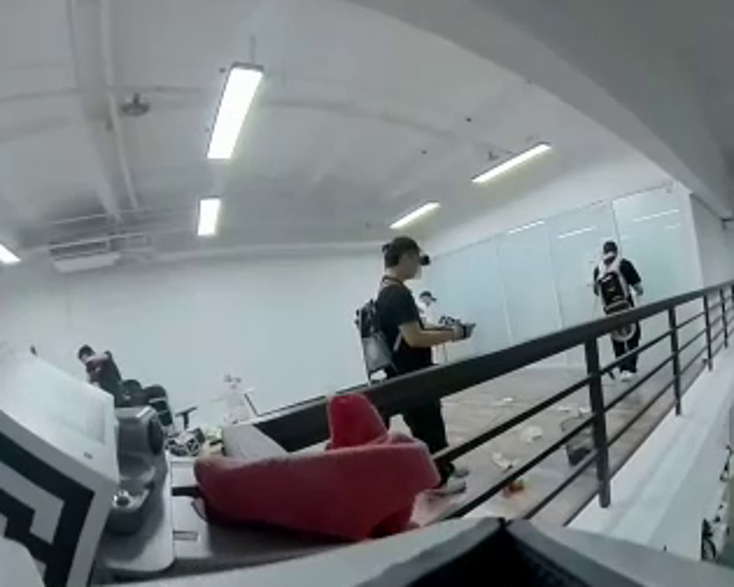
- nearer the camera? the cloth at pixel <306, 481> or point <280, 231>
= cloth at pixel <306, 481>
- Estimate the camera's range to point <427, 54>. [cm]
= 321.2
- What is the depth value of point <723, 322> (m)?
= 2.823
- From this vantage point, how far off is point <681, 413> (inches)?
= 66.2
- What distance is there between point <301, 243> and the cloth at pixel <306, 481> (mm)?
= 6479
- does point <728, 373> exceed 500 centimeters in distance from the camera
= No
